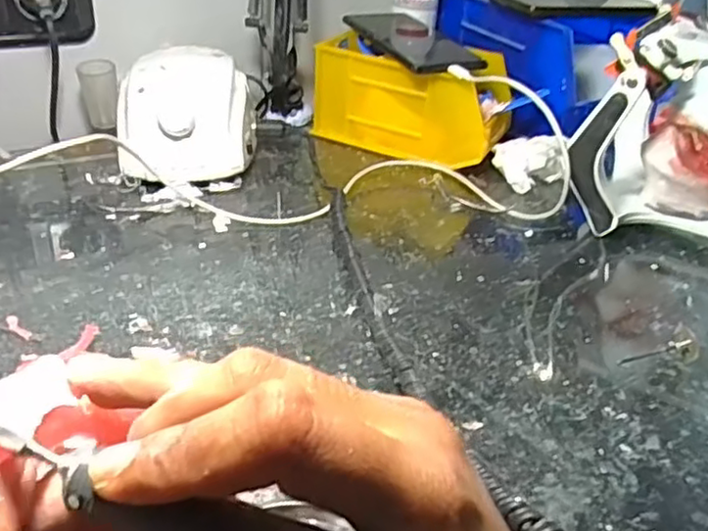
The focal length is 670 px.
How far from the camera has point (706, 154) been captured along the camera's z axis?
497 millimetres

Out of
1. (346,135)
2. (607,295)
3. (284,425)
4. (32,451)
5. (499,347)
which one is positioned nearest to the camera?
(284,425)

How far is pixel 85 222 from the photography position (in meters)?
0.49

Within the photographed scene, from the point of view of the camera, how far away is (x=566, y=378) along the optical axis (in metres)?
0.38

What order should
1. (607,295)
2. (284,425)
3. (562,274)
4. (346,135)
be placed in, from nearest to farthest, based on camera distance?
(284,425)
(562,274)
(607,295)
(346,135)

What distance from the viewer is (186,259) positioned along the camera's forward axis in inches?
18.12

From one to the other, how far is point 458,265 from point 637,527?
0.22m

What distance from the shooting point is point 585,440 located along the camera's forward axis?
0.35 m

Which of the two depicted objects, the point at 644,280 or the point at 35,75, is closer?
the point at 644,280

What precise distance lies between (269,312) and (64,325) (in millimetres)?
118

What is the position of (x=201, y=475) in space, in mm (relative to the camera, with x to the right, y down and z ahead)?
(-32, 44, 141)

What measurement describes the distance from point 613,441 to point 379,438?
242 mm

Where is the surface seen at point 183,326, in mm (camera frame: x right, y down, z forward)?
(-100, 36, 399)

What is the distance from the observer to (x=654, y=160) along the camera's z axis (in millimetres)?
506

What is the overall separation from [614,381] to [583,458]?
7.2cm

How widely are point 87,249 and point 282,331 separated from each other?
159mm

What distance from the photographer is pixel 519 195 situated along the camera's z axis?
23.23 inches

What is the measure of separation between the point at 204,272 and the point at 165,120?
0.477ft

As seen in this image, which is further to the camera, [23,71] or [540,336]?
[23,71]

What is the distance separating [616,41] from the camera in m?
0.46

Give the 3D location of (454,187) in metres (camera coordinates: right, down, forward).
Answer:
(0.088, -0.068, 0.588)

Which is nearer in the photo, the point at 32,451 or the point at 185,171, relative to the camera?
the point at 32,451

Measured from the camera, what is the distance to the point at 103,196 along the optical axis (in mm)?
523
